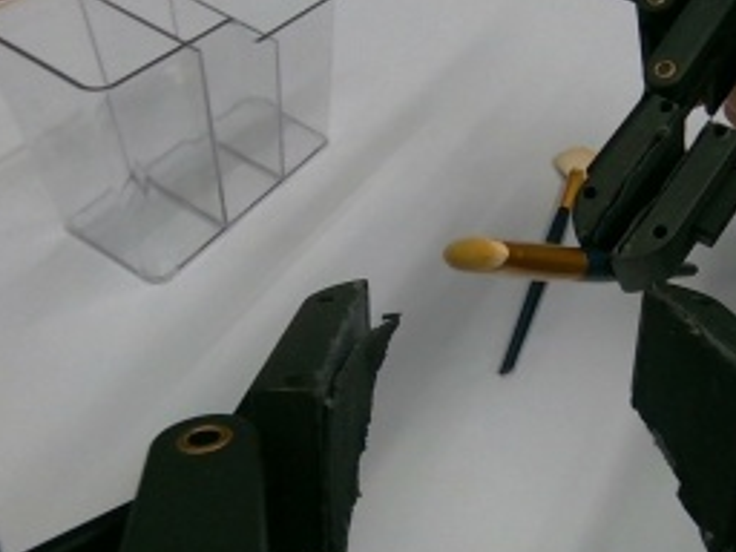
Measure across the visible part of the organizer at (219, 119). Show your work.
Physical size ≈ 13.6 cm
Edges: (35, 160), (333, 23)
Size in pixels = √((333 − 35)² + (160 − 23)²) = 328 px
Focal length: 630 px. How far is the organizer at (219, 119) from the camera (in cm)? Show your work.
Depth = focal length × physical size / size in pixels = 630 × 13.6 / 328 = 26.1 cm
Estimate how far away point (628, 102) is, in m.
0.414
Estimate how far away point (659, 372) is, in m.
0.090
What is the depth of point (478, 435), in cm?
25.9
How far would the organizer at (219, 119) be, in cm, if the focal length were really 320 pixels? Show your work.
Depth = focal length × physical size / size in pixels = 320 × 13.6 / 328 = 13.3 cm
